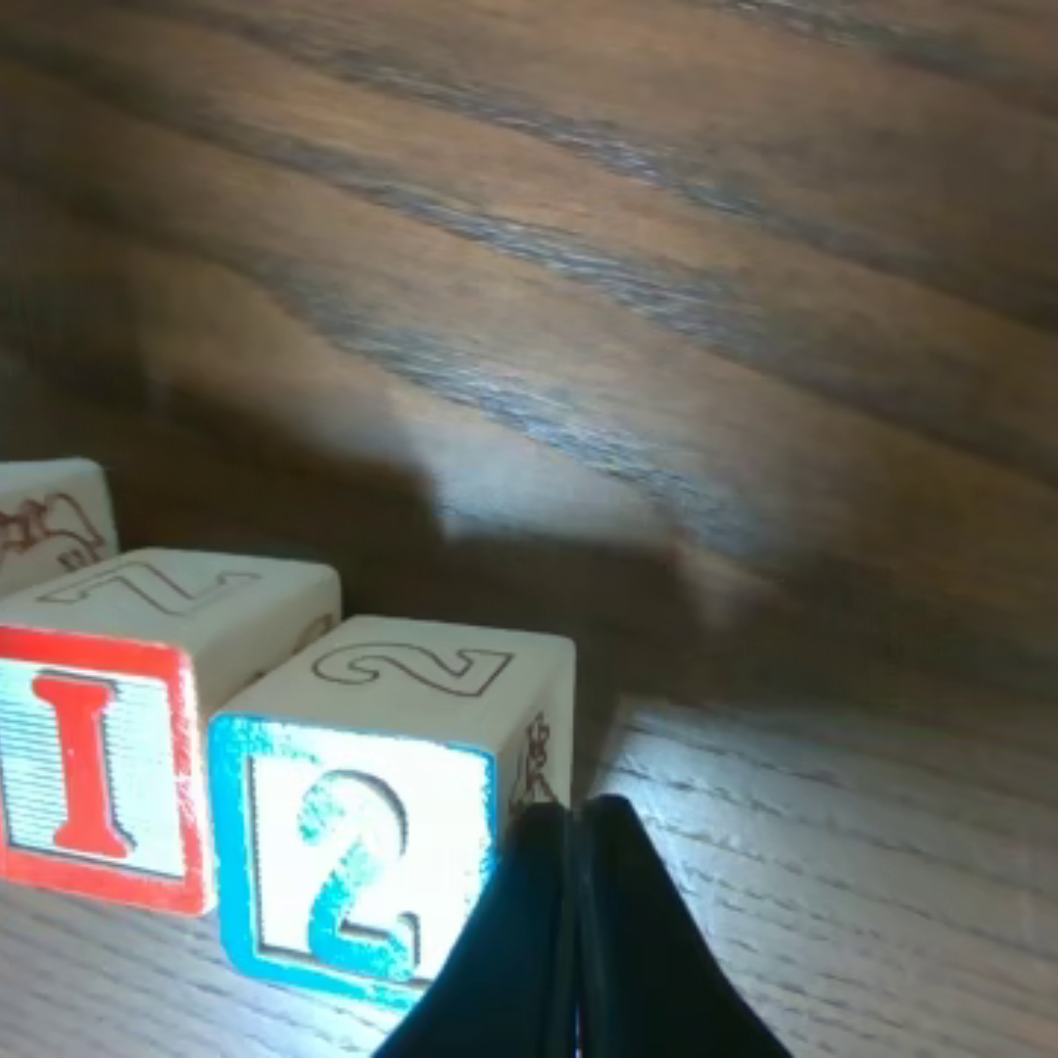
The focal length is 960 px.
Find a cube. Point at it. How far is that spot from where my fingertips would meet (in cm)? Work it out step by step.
Where the fingertips would meet: at (561, 874), depth ≈ 9.5 cm
Cube: at (392, 745), depth ≈ 8.6 cm
Forward = object depth − fingertip depth = 8.6 − 9.5 = -0.9 cm
Right of the fingertips ≈ -1.5 cm
Down from the fingertips ≈ -1.5 cm
Distance = √(forward² + right² + down²) = √((-0.9)² + (-1.5)² + (-1.5)²) = 2.3 cm
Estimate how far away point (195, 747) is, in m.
0.092
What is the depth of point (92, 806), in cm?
9.6
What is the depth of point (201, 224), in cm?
11.3
